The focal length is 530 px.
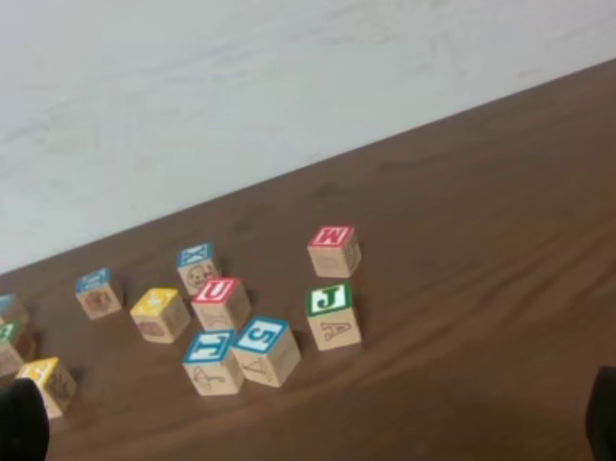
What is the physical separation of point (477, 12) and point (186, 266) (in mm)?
424

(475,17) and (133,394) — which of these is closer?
(133,394)

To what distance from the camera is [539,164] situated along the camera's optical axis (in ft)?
1.579

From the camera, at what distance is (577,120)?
535 mm

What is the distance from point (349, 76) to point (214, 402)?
0.392 meters

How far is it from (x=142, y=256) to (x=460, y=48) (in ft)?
1.382

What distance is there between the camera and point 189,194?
617 millimetres

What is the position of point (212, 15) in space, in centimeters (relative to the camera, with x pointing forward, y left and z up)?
(53.9, 9.7, 21.8)

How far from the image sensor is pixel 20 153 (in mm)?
559

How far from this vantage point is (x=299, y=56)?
0.574 metres

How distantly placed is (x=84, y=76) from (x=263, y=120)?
0.189 metres

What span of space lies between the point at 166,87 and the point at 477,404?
0.438 metres

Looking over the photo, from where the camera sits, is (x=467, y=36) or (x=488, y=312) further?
(x=467, y=36)

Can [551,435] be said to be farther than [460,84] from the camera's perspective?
No

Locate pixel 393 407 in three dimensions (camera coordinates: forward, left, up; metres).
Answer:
(0.301, -0.048, -0.101)

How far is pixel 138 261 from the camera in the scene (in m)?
0.544

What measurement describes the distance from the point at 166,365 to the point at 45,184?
30.1 cm

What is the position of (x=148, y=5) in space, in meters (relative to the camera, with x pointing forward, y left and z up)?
(0.523, 0.157, 0.222)

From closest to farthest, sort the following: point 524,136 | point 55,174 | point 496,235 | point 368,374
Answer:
1. point 368,374
2. point 496,235
3. point 524,136
4. point 55,174

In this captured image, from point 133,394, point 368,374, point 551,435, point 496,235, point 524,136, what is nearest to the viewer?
point 551,435

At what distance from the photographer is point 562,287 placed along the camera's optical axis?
343 mm

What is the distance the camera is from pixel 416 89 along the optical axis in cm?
61.6

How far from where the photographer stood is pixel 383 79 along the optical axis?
603 mm
